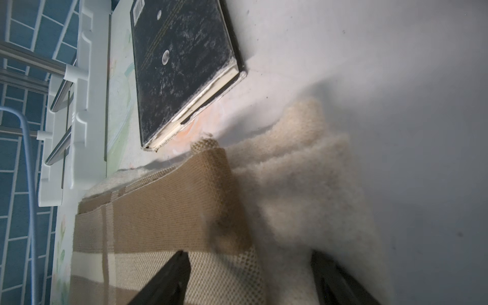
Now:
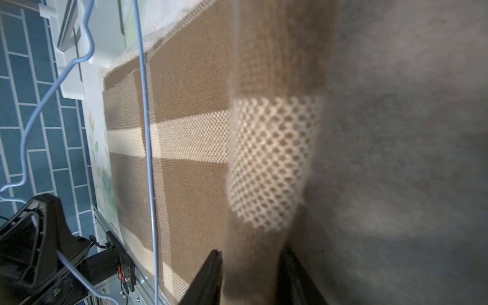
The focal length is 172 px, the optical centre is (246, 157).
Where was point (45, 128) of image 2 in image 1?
[8, 240]
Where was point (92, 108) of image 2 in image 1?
[66, 216]
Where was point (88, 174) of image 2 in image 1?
[45, 289]
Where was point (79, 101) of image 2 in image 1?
[55, 207]
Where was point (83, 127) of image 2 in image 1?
[53, 232]
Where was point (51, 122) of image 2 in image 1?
[18, 232]
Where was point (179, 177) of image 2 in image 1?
out of view
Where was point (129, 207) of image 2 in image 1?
out of view
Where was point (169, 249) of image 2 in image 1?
out of view
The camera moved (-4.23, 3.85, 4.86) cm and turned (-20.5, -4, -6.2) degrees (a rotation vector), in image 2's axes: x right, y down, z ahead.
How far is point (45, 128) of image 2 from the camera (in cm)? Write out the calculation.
Match in image 1: (8, 240)
Lens distortion: small, but non-square pixels can throw off triangulation
Depth ≈ 52.2 cm
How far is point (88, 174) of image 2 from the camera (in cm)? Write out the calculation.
Match in image 1: (45, 289)
Lens distortion: small, but non-square pixels can throw off triangulation
Depth ≈ 61.4 cm
